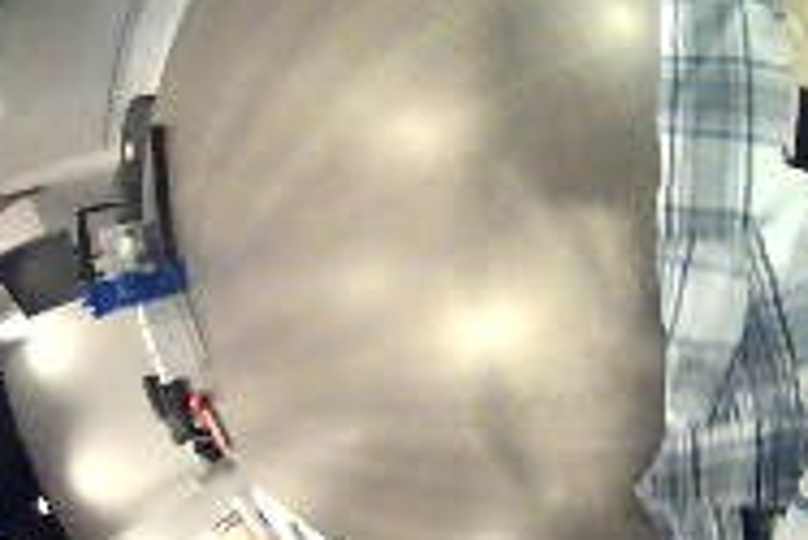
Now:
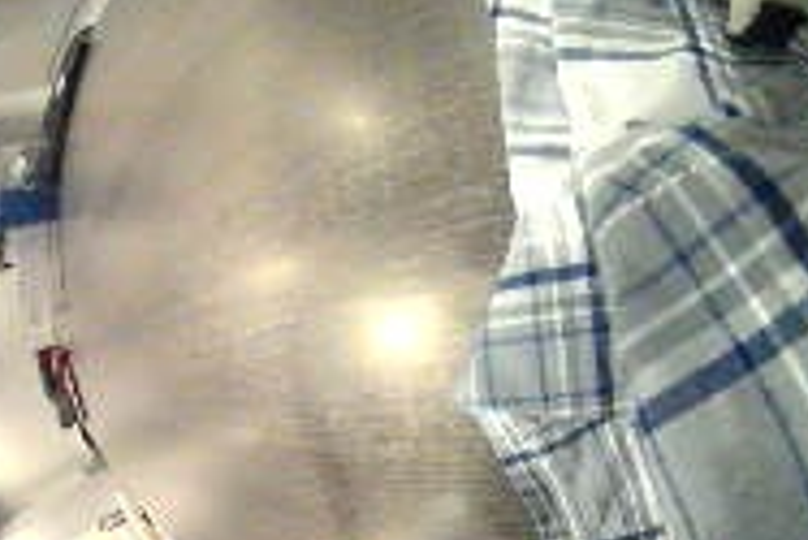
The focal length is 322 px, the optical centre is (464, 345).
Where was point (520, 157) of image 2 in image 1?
[667, 403]
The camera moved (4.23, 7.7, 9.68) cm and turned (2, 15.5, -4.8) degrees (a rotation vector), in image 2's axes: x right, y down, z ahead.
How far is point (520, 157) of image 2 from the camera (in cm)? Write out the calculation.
Same point in image 1: (667, 403)
Lens distortion: too large to triangulate
Depth ~ 5.9 cm
